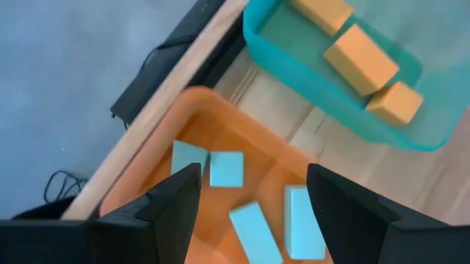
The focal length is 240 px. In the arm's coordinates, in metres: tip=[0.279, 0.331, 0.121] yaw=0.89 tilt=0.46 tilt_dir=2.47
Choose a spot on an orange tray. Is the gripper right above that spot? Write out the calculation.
Orange tray: pixel (203, 122)
Spot straight below the gripper: (247, 168)
Offset right in the picture ≈ -0.045 m
Offset up in the picture ≈ 0.046 m
Picture right, in the arm's axes = (cos(yaw), sin(yaw)) = (cos(0.89), sin(0.89)) = (0.629, 0.777)
Picture up, in the arm's axes = (-sin(yaw), cos(yaw)) = (-0.777, 0.629)
Move = offset right × picture right + offset up × picture up = -0.045 × (0.629, 0.777) + 0.046 × (-0.777, 0.629) = (-0.064, -0.006) m
New position = tip + move = (0.279, 0.331) + (-0.064, -0.006) = (0.215, 0.325) m
Length of the move = √((-0.064)² + (-0.006)²) = 0.064 m
Lined up (within 0.02 m)? 0.064 ≥ 0.02, so no
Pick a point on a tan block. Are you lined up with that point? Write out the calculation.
Tan block: pixel (393, 105)
Spot straight below the gripper: (247, 168)
Offset right in the picture ≈ 0.135 m
Offset up in the picture ≈ 0.058 m
Picture right, in the arm's axes = (cos(yaw), sin(yaw)) = (cos(0.89), sin(0.89)) = (0.629, 0.777)
Picture up, in the arm's axes = (-sin(yaw), cos(yaw)) = (-0.777, 0.629)
Move = offset right × picture right + offset up × picture up = 0.135 × (0.629, 0.777) + 0.058 × (-0.777, 0.629) = (0.040, 0.141) m
New position = tip + move = (0.279, 0.331) + (0.040, 0.141) = (0.319, 0.472) m
Length of the move = √(0.040² + 0.141²) = 0.147 m
Lined up (within 0.02 m)? 0.147 ≥ 0.02, so no
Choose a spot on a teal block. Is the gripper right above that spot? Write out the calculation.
Teal block: pixel (305, 246)
Spot straight below the gripper: (247, 168)
Offset right in the picture ≈ 0.049 m
Offset up in the picture ≈ -0.067 m
Picture right, in the arm's axes = (cos(yaw), sin(yaw)) = (cos(0.89), sin(0.89)) = (0.629, 0.777)
Picture up, in the arm's axes = (-sin(yaw), cos(yaw)) = (-0.777, 0.629)
Move = offset right × picture right + offset up × picture up = 0.049 × (0.629, 0.777) + (-0.067) × (-0.777, 0.629) = (0.083, -0.004) m
New position = tip + move = (0.279, 0.331) + (0.083, -0.004) = (0.362, 0.327) m
Length of the move = √(0.083² + (-0.004)²) = 0.083 m
Lined up (within 0.02 m)? 0.083 ≥ 0.02, so no
